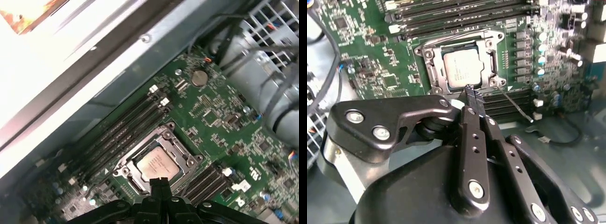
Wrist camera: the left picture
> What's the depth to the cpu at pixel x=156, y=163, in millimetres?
231 mm
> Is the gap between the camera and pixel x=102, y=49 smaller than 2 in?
nope
